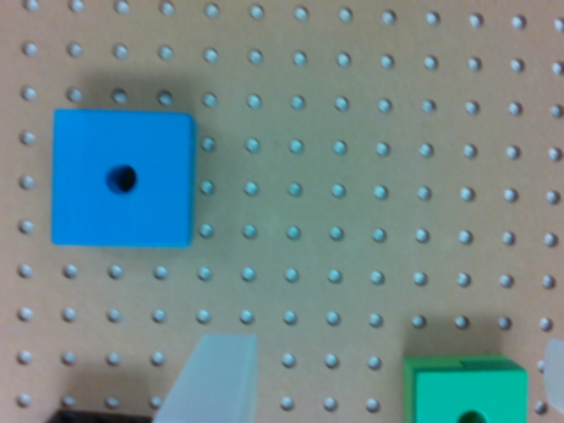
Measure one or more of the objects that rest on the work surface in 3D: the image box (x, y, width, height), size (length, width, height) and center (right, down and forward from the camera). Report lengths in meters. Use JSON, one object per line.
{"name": "blue block", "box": [51, 109, 145, 138], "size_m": [0.071, 0.070, 0.030], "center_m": [-0.083, -0.018, 0.297]}

